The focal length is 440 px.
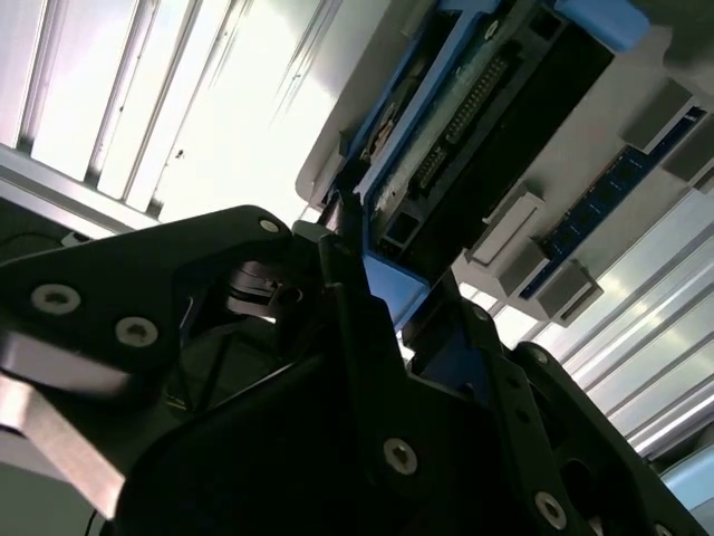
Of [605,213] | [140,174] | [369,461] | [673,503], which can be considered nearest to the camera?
[369,461]

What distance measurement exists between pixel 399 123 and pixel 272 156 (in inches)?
5.65

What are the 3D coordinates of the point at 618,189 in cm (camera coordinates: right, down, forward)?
(14.8, -4.3, 24.6)

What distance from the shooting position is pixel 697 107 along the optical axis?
0.224 metres

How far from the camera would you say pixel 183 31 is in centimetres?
23.0

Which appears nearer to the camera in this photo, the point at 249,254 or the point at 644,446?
the point at 249,254

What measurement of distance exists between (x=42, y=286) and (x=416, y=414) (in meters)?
0.060

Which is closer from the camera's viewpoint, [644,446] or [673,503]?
[673,503]

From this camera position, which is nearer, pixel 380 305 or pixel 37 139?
pixel 380 305

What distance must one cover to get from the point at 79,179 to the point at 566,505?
301mm

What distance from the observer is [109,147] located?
0.862ft

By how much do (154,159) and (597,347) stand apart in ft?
1.128

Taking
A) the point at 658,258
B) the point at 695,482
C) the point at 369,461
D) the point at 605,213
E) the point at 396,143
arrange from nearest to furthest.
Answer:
1. the point at 369,461
2. the point at 396,143
3. the point at 605,213
4. the point at 658,258
5. the point at 695,482

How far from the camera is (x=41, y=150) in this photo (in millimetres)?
262

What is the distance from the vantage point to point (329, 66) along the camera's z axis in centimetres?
23.9

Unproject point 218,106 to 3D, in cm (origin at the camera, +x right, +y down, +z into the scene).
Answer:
(-7.8, -9.0, 25.0)

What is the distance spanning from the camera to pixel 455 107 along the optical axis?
0.106 meters

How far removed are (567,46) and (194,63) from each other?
0.206 metres

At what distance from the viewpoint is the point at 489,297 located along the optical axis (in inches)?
12.45

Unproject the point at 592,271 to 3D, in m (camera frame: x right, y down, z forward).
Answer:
(0.163, 0.004, 0.300)

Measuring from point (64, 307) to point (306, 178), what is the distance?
21.1cm

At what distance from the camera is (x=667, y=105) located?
9.25 inches

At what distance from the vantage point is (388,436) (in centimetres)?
6.6
